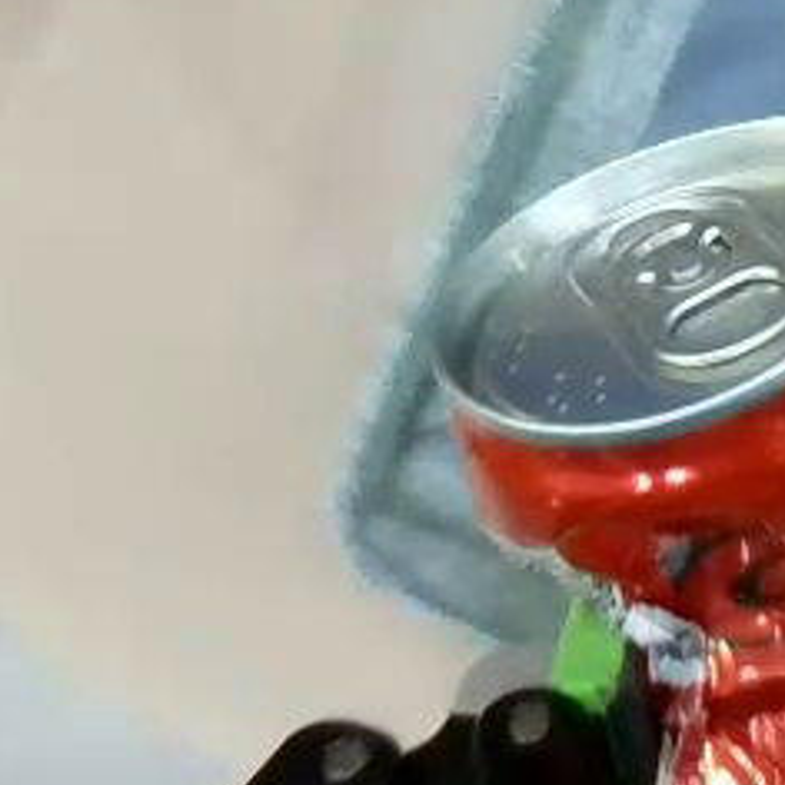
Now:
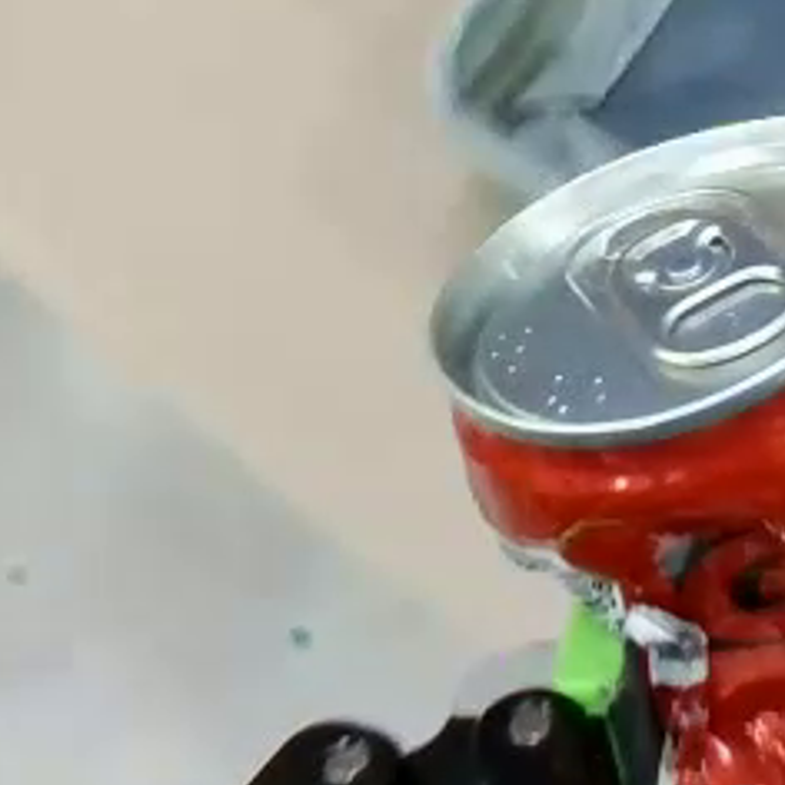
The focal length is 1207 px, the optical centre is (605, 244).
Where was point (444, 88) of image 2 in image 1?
[336, 544]
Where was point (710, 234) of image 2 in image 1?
moved
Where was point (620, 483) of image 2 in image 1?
moved
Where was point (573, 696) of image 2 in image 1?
on the gripper
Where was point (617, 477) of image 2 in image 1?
moved
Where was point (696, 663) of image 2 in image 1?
moved
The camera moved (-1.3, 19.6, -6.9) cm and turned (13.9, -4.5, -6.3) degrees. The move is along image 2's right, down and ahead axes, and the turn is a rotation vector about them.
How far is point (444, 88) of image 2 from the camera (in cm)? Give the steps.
Match in image 1: (336, 544)
Lens distortion: too large to triangulate
Depth by eye ≈ 36.2 cm
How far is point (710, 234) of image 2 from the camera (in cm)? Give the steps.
Match in image 1: it moved, so can't triangulate
Depth by eye ≈ 12.1 cm
